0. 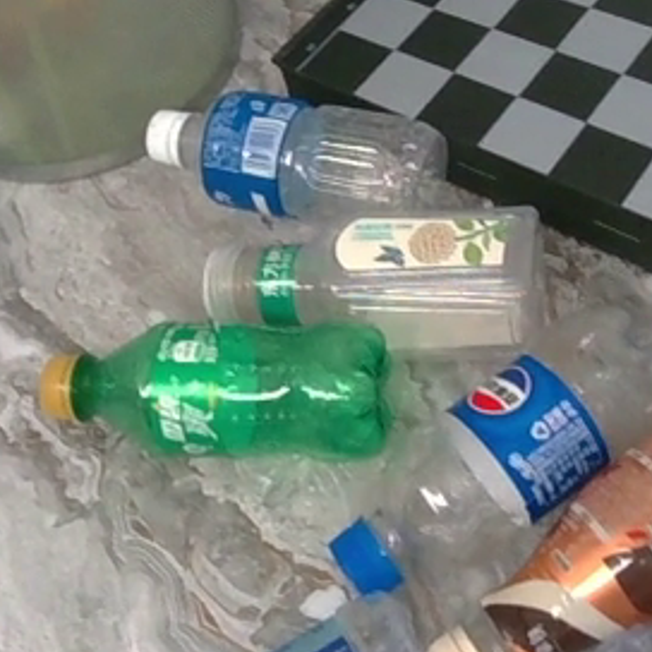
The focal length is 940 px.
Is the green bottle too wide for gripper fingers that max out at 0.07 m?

No

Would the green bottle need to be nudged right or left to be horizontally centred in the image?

right

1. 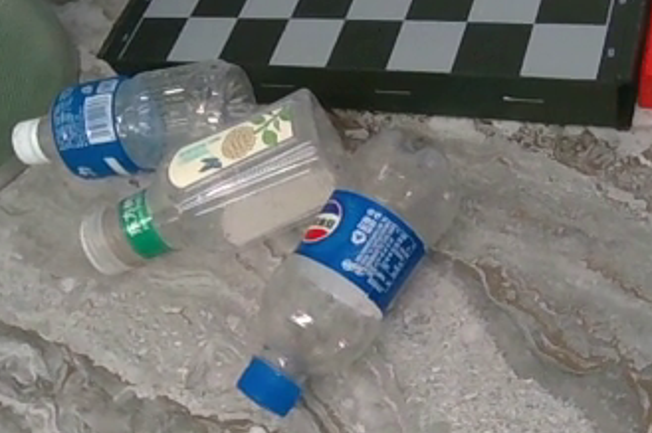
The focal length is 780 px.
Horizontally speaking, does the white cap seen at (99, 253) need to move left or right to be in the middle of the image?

right

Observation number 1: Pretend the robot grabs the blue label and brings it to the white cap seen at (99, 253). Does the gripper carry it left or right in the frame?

left

